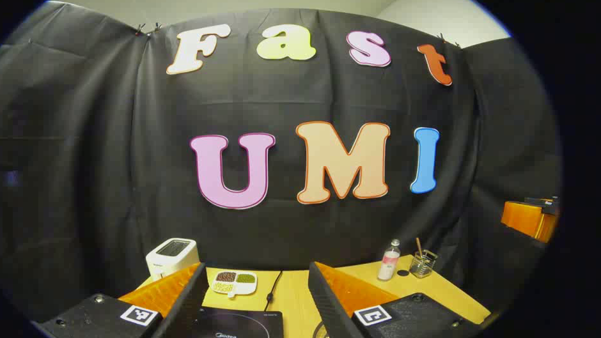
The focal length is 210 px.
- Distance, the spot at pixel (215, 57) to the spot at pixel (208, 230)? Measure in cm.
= 75.5
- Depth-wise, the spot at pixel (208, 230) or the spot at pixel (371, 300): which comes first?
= spot at pixel (371, 300)
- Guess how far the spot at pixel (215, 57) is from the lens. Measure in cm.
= 62.5
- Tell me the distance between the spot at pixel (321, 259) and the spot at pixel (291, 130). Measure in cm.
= 54.4
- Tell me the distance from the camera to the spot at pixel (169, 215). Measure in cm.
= 63.3
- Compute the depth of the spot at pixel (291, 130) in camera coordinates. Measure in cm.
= 66.1
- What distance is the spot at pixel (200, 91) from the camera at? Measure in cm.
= 62.8
